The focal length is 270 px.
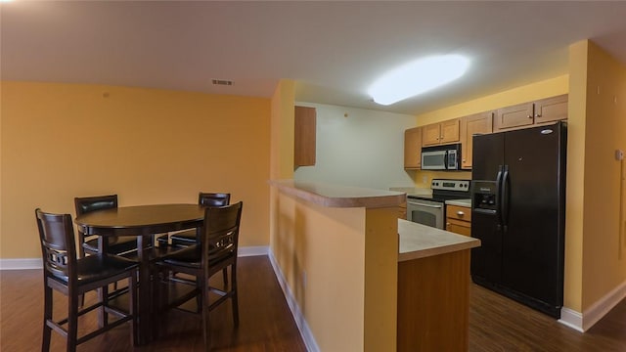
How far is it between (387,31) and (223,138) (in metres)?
2.68

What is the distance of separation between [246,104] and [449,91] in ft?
9.09

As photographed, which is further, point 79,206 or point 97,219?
point 79,206

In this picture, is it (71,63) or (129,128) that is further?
(129,128)

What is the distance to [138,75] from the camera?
304 centimetres

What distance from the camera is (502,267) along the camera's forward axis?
8.84 ft

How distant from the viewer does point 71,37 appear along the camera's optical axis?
212 centimetres

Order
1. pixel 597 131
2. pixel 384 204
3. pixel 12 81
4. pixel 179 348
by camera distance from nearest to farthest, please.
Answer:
1. pixel 384 204
2. pixel 179 348
3. pixel 597 131
4. pixel 12 81

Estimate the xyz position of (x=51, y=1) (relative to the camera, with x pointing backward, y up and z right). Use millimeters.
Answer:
(-1680, 1089, -1632)

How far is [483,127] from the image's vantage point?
347cm

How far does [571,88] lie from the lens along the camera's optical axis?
224cm

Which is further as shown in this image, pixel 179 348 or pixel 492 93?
pixel 492 93

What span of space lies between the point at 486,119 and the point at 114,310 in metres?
4.31

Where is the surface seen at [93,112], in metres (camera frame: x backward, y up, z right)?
(-3.46, 0.81, -2.82)

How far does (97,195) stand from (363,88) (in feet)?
12.1

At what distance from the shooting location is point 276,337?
2.01 metres

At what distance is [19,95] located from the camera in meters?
3.29

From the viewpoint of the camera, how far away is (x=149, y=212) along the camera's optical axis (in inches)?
93.4

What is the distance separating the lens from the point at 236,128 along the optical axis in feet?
12.8

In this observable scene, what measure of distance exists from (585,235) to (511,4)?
1902mm

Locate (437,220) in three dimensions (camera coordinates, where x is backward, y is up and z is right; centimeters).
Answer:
(-357, -59, 166)

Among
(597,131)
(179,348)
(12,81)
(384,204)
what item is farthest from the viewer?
(12,81)

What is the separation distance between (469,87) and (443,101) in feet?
2.19
